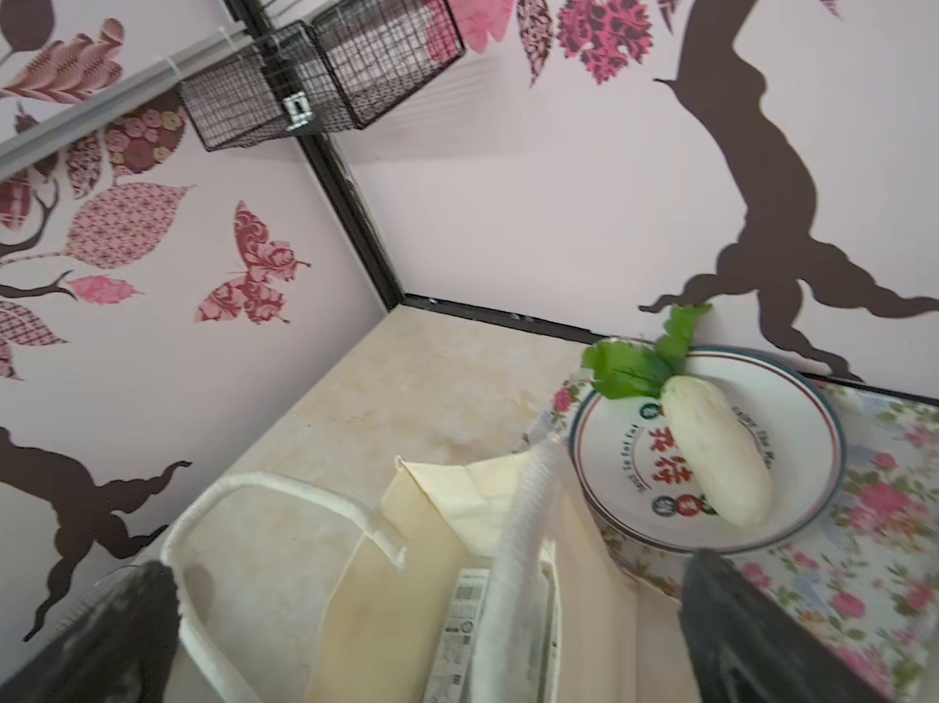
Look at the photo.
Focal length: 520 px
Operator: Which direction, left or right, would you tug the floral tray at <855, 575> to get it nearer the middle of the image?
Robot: left
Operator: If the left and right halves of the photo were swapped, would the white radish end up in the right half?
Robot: no
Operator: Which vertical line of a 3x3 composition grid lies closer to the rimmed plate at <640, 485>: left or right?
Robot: right
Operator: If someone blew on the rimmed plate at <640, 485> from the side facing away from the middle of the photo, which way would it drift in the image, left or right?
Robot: left
